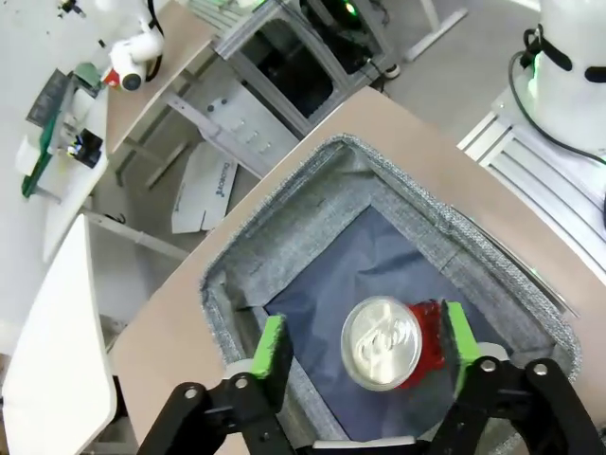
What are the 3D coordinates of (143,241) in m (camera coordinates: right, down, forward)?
(-0.740, 0.039, 1.471)

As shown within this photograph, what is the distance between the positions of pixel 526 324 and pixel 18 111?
9.990 feet

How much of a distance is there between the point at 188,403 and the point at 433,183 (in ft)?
0.994

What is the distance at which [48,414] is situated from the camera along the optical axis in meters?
0.621

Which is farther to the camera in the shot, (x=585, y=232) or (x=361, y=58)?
(x=361, y=58)

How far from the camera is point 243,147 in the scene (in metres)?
1.562

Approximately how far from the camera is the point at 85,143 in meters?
1.093

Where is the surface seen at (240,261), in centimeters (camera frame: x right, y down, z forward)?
(-6.7, 3.0, 35.9)

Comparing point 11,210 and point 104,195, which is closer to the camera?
point 11,210

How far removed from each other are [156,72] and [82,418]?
1132 millimetres

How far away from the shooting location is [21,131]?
1752 mm

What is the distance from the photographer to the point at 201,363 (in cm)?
40.4

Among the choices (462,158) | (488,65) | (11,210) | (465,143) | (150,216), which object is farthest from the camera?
(150,216)

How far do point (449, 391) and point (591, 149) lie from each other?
1.193ft

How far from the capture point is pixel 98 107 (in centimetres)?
148.0

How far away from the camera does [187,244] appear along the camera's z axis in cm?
186.5

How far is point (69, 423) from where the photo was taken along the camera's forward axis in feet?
1.814

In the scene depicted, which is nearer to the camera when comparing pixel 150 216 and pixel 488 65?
pixel 488 65

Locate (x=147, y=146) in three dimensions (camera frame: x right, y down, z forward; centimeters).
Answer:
(-134.8, -74.3, 269.1)

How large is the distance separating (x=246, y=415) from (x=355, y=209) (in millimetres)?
276

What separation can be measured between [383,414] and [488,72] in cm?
147.0

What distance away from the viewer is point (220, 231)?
1.537 ft

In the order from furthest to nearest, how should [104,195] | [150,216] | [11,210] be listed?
[104,195]
[150,216]
[11,210]
